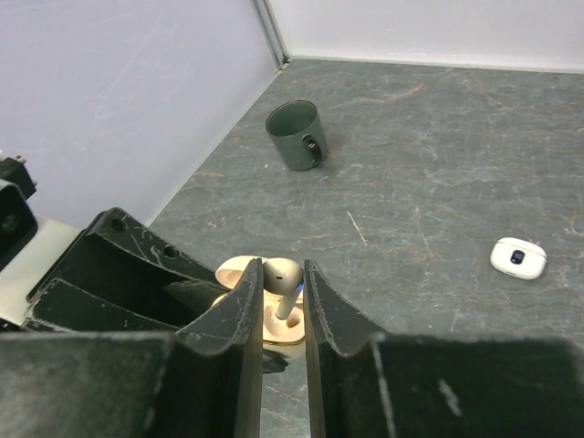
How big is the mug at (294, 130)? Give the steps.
True size ≈ 11.9 cm
Endpoints: (285, 103), (307, 169)
Size in the image = √((307 - 285)² + (169 - 103)²) = 70 px
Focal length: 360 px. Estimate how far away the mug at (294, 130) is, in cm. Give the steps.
Depth = focal length × true size / size in the image = 360 × 11.9 / 70 = 61.2 cm
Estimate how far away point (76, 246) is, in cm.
19.0
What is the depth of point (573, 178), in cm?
46.2
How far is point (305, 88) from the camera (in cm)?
77.7
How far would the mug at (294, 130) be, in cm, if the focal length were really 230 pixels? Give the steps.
Depth = focal length × true size / size in the image = 230 × 11.9 / 70 = 39.1 cm
